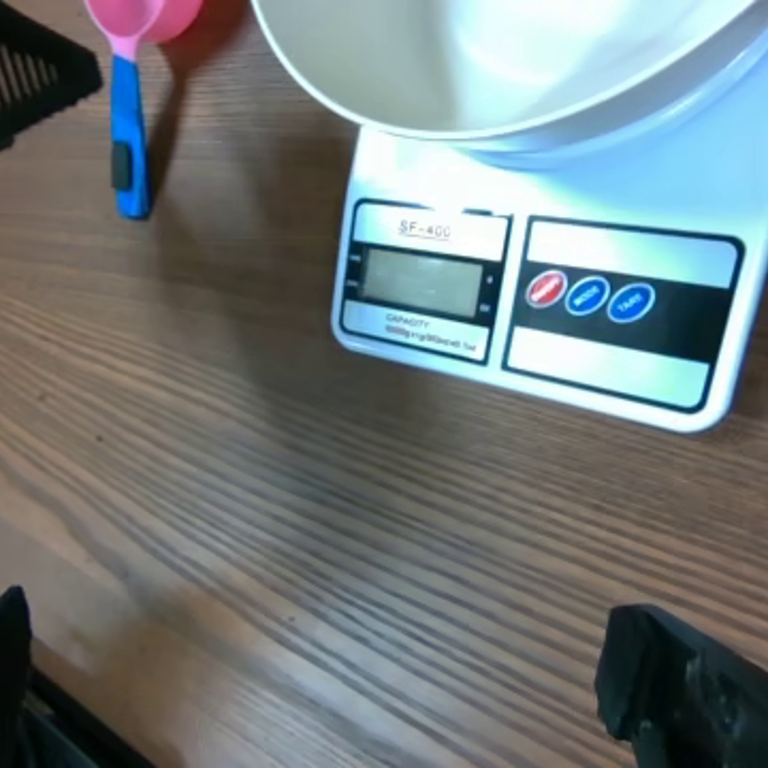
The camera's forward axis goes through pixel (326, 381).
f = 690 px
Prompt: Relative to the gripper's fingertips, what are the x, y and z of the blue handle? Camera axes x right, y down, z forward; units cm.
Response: (-10.4, -18.5, 26.6)

